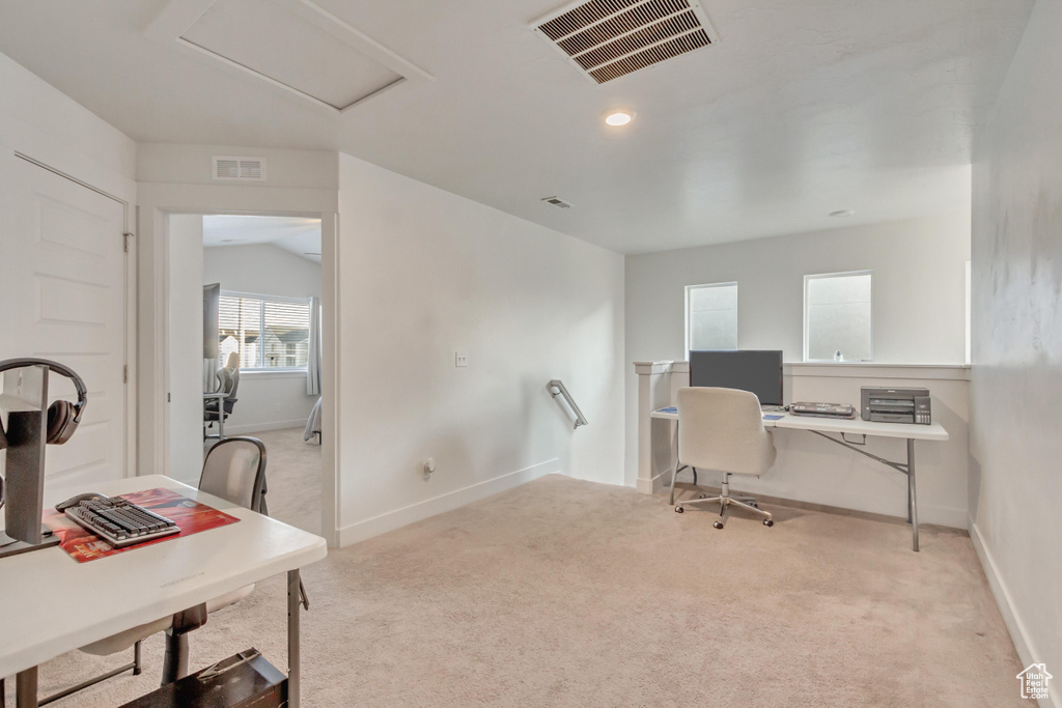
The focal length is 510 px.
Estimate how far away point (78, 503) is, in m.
1.504
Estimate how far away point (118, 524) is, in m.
1.306
